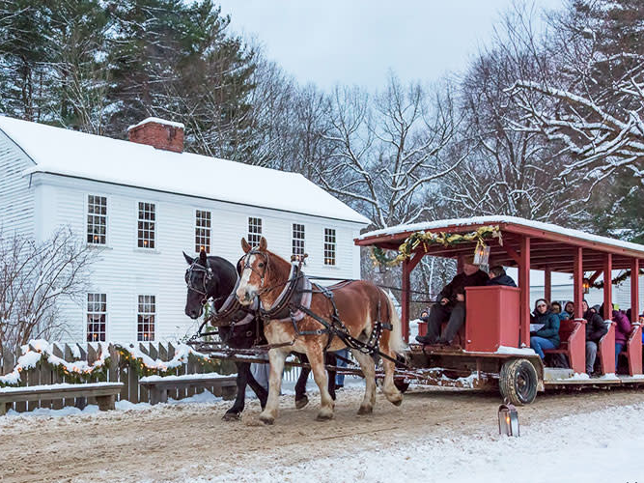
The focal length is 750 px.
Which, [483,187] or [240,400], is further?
[483,187]

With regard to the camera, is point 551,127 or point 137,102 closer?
point 551,127

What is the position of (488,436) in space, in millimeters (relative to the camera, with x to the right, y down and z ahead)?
(1821, 2135, 8298)

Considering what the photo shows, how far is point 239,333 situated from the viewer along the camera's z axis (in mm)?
9753

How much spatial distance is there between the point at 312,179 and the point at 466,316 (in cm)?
3062

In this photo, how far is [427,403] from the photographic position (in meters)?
11.8

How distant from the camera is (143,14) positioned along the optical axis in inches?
1472

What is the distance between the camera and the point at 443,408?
11.1m

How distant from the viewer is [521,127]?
69.1 ft

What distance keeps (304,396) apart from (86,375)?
10.6 feet

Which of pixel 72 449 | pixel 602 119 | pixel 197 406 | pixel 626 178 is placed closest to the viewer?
pixel 72 449

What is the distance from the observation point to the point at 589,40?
20565 mm

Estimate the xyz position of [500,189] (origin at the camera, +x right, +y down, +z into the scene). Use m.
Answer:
(8.03, -2.32, 34.02)

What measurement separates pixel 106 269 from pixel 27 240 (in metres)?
2.53

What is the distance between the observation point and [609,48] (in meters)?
19.5

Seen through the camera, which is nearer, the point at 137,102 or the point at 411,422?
the point at 411,422

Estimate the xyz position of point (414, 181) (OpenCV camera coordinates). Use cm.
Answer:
(506, -330, 4121)

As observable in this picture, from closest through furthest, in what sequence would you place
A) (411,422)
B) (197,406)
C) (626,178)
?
1. (411,422)
2. (197,406)
3. (626,178)

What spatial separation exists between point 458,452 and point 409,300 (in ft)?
17.6

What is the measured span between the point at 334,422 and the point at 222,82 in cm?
2972

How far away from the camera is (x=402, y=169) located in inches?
1611

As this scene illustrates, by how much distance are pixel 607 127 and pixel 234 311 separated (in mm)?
13031

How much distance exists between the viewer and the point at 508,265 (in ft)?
49.4
